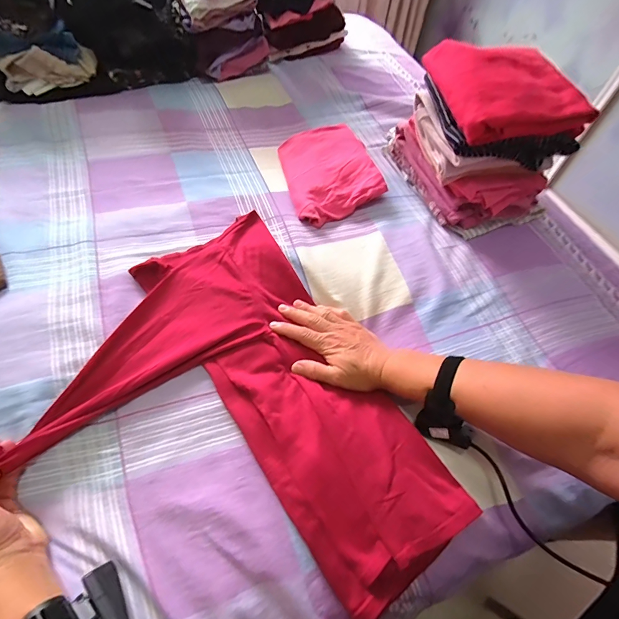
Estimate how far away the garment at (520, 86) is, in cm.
55.0
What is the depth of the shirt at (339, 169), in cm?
69.0
